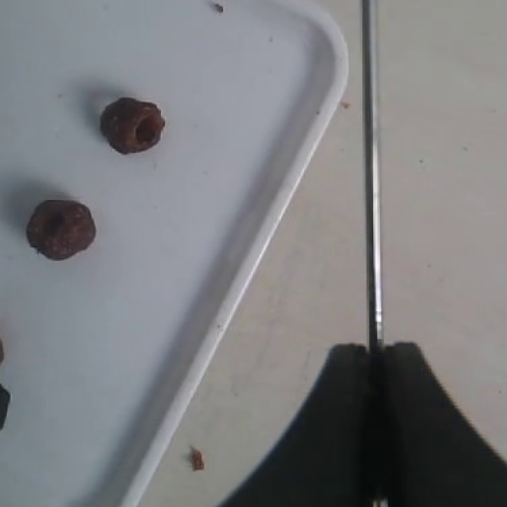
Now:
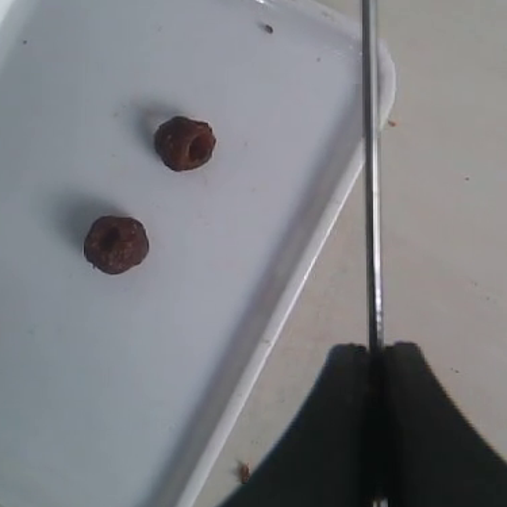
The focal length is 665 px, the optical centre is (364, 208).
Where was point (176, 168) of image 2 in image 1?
[123, 150]
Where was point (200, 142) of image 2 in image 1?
[148, 124]
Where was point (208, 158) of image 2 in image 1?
[157, 141]
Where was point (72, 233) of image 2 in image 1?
[14, 217]
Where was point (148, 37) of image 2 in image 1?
[92, 15]
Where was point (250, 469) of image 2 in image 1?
[203, 455]
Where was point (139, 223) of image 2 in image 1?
[85, 207]
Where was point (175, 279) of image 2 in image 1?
[123, 264]
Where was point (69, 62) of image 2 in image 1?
[10, 41]
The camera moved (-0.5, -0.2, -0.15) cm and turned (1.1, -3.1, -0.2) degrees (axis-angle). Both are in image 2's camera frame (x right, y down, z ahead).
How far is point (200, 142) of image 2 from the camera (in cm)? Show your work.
Match in image 1: (148, 124)
Lens distortion: small
Without the rotation = (148, 124) rotated by (-1.1, 3.1, 0.2) degrees = (188, 137)
Disparity in x = 188 - 200 = -12 px
Pixels from centre = 188 - 364 = -176 px
Depth = (focal length * move right - pixels from centre * move ahead) / disparity = (665 * (-0.5) - (-176) * (-0.15)) / (-12) = (-332.5 - 26.4) / (-12) = -358.9 / (-12) = 29.9 cm
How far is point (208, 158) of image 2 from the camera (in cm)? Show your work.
Match in image 1: (157, 141)
Lens distortion: small
Without the rotation = (157, 141) rotated by (-1.1, 3.1, 0.2) degrees = (196, 154)
Disparity in x = 196 - 208 = -12 px
Pixels from centre = 196 - 364 = -168 px
Depth = (focal length * move right - pixels from centre * move ahead) / disparity = (665 * (-0.5) - (-168) * (-0.15)) / (-12) = (-332.5 - 25.2) / (-12) = -357.7 / (-12) = 29.8 cm
